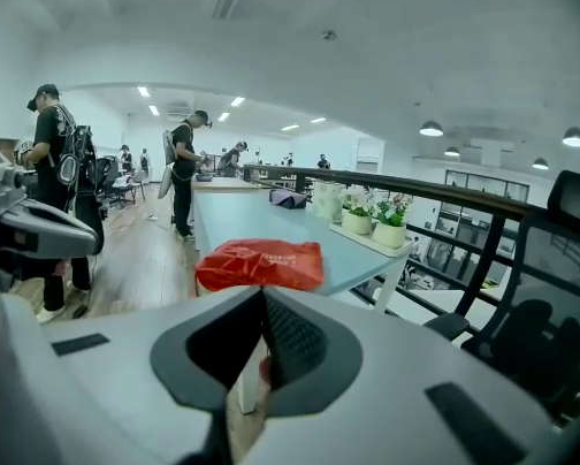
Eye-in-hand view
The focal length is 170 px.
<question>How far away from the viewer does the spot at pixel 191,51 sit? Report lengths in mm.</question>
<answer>1346 millimetres</answer>
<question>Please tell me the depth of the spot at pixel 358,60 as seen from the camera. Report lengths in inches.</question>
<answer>88.4 inches</answer>
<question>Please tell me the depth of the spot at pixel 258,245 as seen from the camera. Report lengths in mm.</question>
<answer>482 millimetres</answer>
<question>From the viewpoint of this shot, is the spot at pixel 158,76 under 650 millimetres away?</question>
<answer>nope</answer>
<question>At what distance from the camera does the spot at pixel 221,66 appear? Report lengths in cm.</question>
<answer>165.4 centimetres</answer>
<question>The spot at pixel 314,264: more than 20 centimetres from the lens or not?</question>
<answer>yep</answer>
